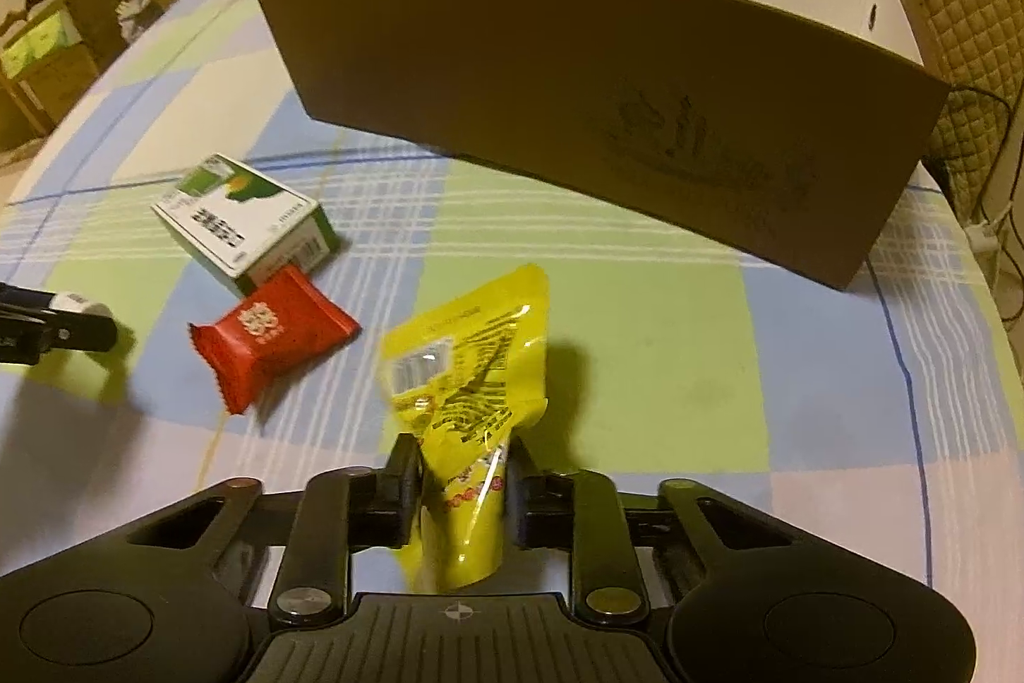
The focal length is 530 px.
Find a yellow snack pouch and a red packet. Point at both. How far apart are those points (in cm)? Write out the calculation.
Yellow snack pouch: at (466, 377), depth ~ 14.6 cm
Red packet: at (272, 339), depth ~ 21.0 cm
Offset in the image plane ~ 8.0 cm
Depth offset = 21.0 - 14.6 = 6.4 cm
Distance = sqrt(offset in the image plane**2 + depth offset**2) = sqrt(8.0**2 + 6.4**2) = 10.2 cm
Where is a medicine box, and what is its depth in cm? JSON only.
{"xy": [247, 222], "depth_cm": 24.2}
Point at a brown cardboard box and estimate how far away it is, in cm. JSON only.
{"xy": [600, 109], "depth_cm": 20.4}
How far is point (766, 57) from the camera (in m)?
0.140
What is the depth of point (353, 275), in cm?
25.0
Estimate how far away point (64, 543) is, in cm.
18.8
